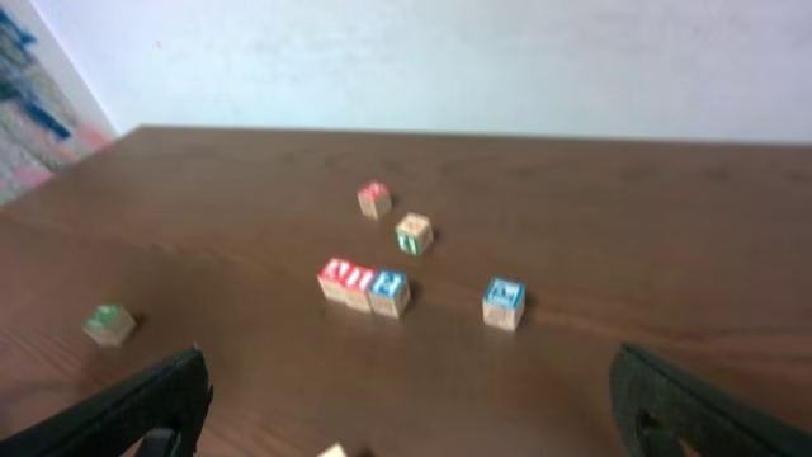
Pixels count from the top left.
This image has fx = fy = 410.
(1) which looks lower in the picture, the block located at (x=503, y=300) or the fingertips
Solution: The fingertips.
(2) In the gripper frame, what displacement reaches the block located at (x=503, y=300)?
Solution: Right by 0.086 m, down by 0.136 m, forward by 0.229 m.
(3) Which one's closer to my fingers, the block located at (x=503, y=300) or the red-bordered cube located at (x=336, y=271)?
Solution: The block.
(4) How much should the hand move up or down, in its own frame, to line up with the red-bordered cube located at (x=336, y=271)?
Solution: Down by 0.146 m.
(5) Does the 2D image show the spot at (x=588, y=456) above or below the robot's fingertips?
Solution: Below.
